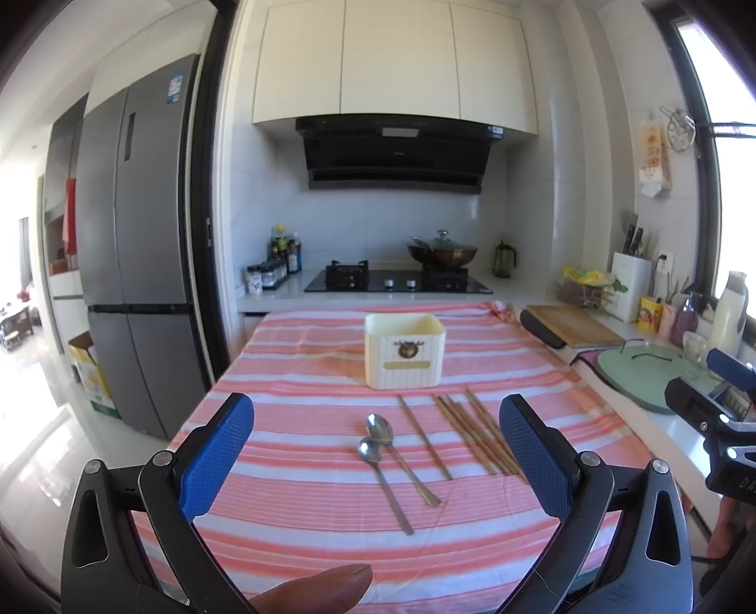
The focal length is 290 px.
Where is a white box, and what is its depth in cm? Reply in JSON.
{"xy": [402, 344], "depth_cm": 56.1}
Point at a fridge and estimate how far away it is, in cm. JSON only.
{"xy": [135, 260], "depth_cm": 89.3}
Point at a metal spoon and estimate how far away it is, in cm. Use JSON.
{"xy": [368, 448], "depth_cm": 40.8}
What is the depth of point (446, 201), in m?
1.455
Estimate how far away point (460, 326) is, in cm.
92.0
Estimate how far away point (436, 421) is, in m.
0.493
